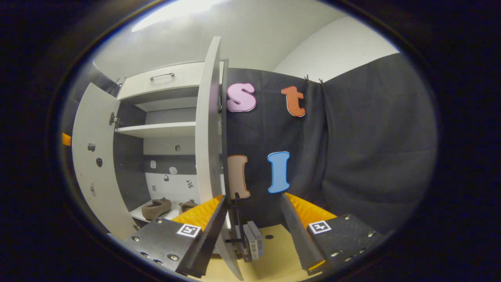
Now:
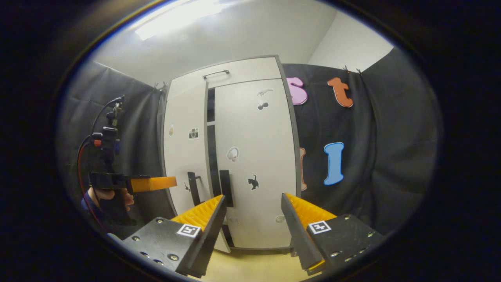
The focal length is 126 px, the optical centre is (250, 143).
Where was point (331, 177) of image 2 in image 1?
[276, 185]
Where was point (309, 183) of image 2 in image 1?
[252, 191]
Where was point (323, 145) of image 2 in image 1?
[266, 154]
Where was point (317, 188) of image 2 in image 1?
[261, 196]
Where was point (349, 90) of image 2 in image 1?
[304, 99]
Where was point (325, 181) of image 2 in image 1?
[270, 190]
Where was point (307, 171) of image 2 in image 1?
[249, 179]
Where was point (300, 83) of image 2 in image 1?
[251, 89]
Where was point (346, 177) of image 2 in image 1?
[292, 186]
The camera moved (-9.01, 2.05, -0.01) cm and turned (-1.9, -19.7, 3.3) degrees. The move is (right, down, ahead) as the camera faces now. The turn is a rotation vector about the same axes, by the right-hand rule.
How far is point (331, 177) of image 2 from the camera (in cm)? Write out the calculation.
In image 1: (276, 185)
Lens distortion: too large to triangulate
Depth by eye ≈ 64.6 cm
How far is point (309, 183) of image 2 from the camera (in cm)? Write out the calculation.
In image 1: (252, 191)
Lens distortion: too large to triangulate
Depth by eye ≈ 67.1 cm
